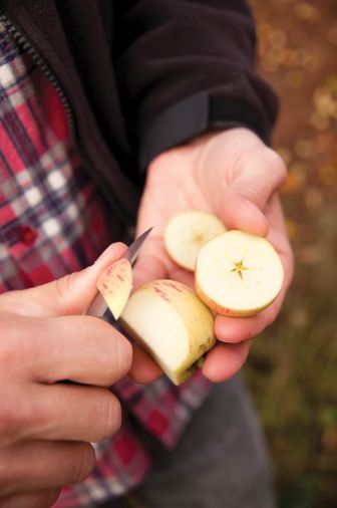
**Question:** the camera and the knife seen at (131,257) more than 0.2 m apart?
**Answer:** Yes

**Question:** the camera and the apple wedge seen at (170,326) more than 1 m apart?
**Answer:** No

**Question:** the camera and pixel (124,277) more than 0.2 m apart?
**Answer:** Yes

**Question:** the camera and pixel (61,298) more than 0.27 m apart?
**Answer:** Yes

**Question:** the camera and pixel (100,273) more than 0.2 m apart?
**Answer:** Yes

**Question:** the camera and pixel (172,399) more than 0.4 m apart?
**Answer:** Yes

